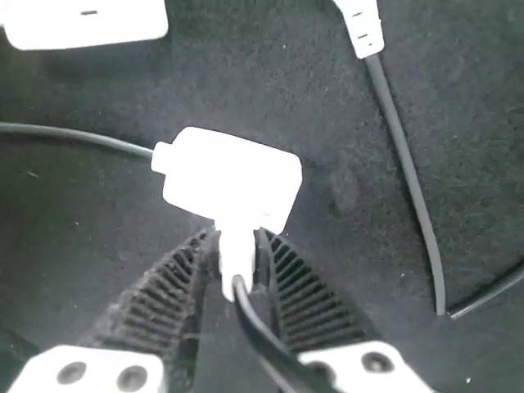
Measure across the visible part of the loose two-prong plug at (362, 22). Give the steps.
True size: about 1.1 cm
Edges: (347, 30), (378, 16)
Apparent size = sqrt((378 - 347)^2 + (30 - 16)^2) = 34 px
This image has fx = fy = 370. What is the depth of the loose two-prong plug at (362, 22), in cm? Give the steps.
Distance from the camera = focal length * true size / apparent size = 370 * 1.1 / 34 = 12.0 cm
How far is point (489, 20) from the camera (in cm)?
12.9
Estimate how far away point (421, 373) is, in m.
0.196
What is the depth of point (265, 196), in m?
0.131
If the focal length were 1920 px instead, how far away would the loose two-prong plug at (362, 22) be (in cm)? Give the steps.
Distance from the camera = focal length * true size / apparent size = 1920 * 1.1 / 34 = 62.1 cm
